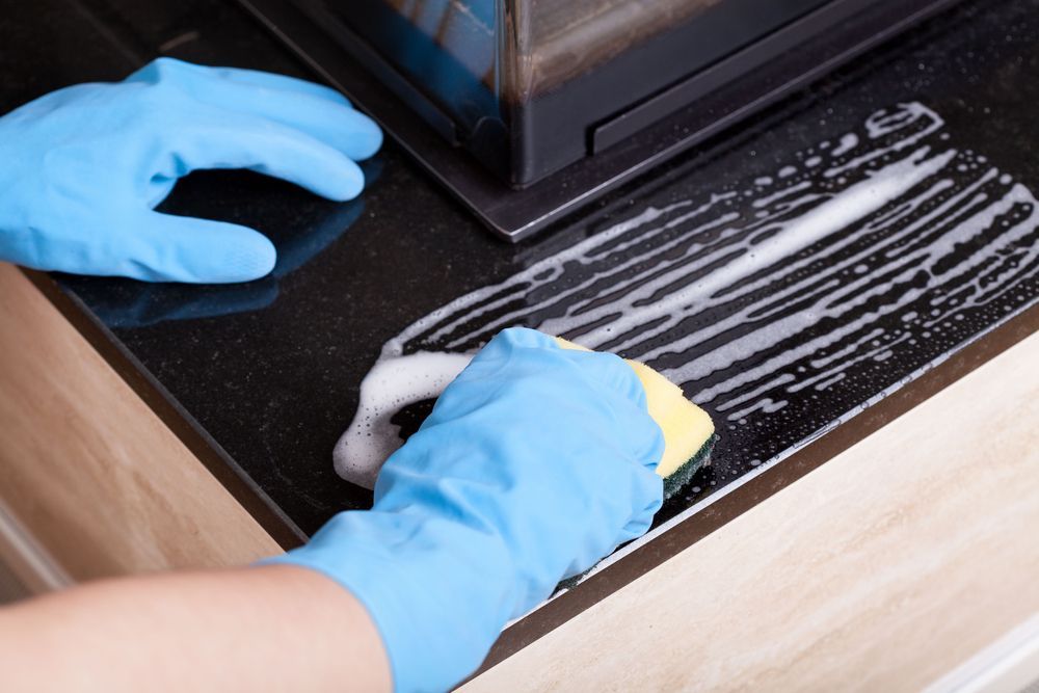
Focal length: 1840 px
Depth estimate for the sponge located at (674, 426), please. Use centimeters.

71.2 cm from the camera.

